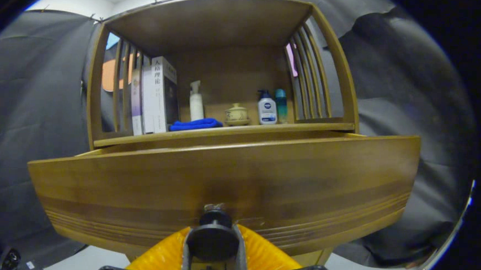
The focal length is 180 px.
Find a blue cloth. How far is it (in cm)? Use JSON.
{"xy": [194, 124], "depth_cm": 48.8}
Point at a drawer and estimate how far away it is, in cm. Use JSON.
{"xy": [222, 187], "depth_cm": 13.5}
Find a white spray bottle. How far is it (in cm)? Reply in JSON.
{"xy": [196, 101], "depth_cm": 57.5}
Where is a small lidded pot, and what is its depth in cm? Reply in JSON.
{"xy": [237, 114], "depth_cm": 53.9}
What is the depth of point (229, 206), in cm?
13.9
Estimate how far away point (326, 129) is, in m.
0.27
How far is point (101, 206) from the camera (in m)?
0.14
